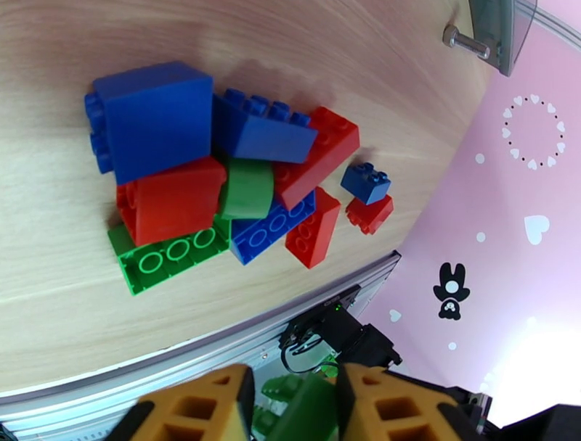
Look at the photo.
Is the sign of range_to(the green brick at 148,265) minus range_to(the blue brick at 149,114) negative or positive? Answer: positive
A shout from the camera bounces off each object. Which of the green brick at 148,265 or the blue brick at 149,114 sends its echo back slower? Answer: the green brick
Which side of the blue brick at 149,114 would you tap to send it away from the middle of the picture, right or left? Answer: right
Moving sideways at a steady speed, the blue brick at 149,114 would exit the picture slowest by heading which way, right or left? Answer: right
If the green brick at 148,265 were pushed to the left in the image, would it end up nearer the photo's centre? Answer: no
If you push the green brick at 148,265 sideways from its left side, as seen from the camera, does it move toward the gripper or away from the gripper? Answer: toward the gripper
